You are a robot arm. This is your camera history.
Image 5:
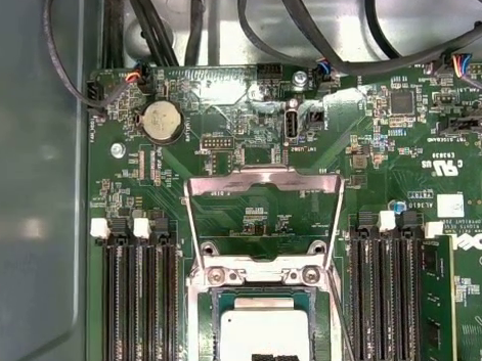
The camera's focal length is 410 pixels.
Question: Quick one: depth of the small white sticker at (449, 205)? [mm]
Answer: 201 millimeters

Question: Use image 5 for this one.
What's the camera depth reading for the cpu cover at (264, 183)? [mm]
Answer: 205 millimeters

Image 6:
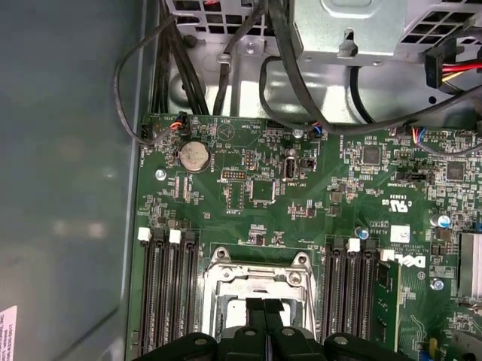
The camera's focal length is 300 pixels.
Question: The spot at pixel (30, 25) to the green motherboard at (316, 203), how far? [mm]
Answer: 178 millimeters

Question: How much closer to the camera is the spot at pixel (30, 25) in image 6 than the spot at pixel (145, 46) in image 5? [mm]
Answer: 126 millimeters

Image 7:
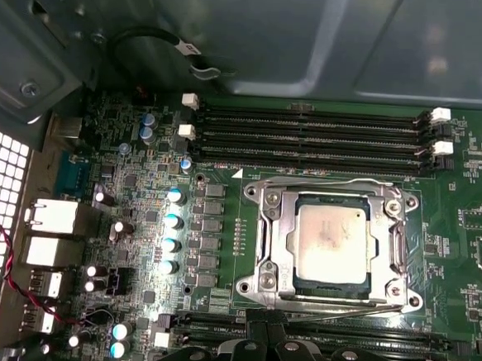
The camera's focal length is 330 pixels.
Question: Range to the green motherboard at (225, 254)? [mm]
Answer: 189 millimeters

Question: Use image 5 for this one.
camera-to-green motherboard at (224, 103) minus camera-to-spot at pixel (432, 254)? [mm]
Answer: 31 millimeters

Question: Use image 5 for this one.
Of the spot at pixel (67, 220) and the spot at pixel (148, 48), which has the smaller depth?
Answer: the spot at pixel (67, 220)

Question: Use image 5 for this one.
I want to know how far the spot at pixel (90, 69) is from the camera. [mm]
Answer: 219 millimeters

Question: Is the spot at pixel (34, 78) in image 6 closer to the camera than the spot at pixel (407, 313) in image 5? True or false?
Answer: true

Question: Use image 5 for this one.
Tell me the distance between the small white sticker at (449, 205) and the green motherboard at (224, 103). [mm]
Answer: 125 millimeters

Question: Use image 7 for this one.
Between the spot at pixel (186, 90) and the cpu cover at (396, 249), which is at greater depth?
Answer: the spot at pixel (186, 90)

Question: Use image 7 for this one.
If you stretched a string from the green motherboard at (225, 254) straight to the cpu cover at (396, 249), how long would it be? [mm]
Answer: 96 millimeters

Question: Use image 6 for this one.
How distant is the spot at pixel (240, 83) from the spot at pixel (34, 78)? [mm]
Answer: 143 millimeters

